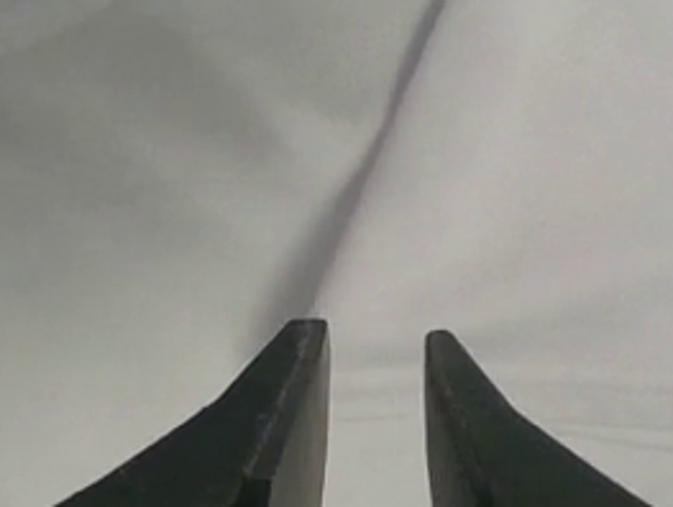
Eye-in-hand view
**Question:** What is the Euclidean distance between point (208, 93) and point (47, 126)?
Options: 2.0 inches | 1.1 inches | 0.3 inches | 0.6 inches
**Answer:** 1.1 inches

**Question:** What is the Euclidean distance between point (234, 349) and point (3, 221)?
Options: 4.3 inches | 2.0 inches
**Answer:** 2.0 inches

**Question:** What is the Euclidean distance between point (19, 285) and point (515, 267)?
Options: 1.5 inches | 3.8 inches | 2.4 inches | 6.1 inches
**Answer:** 3.8 inches

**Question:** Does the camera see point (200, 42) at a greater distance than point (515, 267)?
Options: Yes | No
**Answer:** No

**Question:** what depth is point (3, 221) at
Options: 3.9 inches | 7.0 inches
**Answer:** 7.0 inches

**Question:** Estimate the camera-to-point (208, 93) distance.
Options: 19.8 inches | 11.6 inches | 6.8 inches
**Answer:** 6.8 inches

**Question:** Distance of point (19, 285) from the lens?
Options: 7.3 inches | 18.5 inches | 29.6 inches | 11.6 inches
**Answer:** 7.3 inches

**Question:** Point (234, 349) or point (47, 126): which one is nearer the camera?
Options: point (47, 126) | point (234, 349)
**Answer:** point (47, 126)

